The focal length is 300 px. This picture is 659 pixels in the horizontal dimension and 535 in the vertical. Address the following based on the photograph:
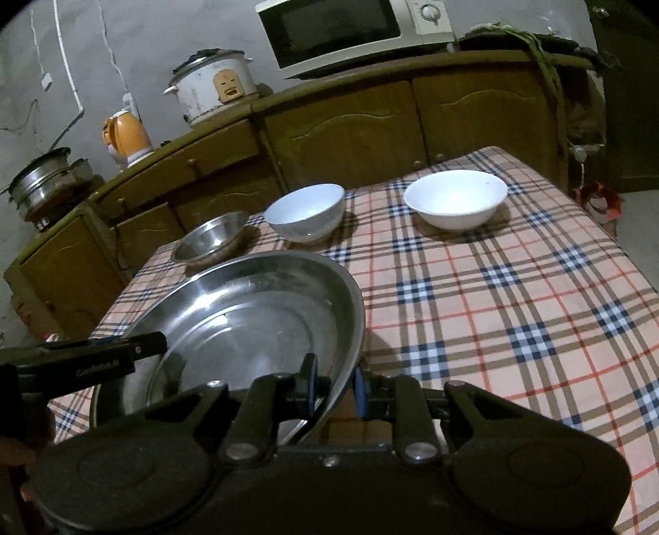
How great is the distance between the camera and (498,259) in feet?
1.051

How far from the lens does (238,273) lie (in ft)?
0.766

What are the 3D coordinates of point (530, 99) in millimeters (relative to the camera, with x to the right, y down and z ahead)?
(475, -448, 508)

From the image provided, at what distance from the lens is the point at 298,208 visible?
49.7cm

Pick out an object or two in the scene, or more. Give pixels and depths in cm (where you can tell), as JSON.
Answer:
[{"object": "large steel plate", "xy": [246, 317], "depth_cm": 21.8}, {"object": "white bowl", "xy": [455, 200], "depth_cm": 42.7}, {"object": "microwave", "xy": [350, 29], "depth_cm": 54.4}, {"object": "pale blue bowl", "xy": [307, 212]}, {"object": "small steel bowl", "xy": [210, 243]}]

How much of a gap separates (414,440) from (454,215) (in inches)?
13.12

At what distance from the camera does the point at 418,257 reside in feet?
1.229

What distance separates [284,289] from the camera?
219mm

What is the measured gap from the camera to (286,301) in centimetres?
21.4

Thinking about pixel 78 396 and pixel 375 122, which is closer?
pixel 78 396

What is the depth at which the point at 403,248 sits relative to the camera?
1.309ft

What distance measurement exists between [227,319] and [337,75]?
620 millimetres

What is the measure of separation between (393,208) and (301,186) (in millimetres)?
355

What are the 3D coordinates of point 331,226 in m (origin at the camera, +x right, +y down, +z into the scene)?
(0.001, -0.088, 0.437)

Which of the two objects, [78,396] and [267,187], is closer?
[78,396]

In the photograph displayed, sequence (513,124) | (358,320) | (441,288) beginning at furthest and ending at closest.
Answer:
(513,124) > (441,288) > (358,320)

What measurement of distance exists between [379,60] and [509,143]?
38.3 cm

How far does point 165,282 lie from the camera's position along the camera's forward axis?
545 mm
